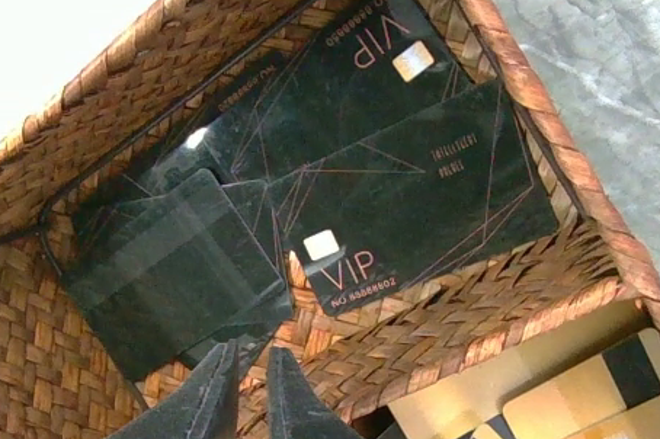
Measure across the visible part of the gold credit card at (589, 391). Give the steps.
Physical size ≈ 2.0 cm
Edges: (575, 365), (604, 419)
Apparent size = √((604 − 575)² + (419 − 365)²) = 61 px
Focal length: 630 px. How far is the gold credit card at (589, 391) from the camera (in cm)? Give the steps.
Distance from the camera = focal length × physical size / apparent size = 630 × 2.0 / 61 = 20.7 cm
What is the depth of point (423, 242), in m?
0.218
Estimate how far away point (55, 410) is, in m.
0.231
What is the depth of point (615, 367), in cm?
19.7
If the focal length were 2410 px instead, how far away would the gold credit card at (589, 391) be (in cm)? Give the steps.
Distance from the camera = focal length × physical size / apparent size = 2410 × 2.0 / 61 = 79.0 cm
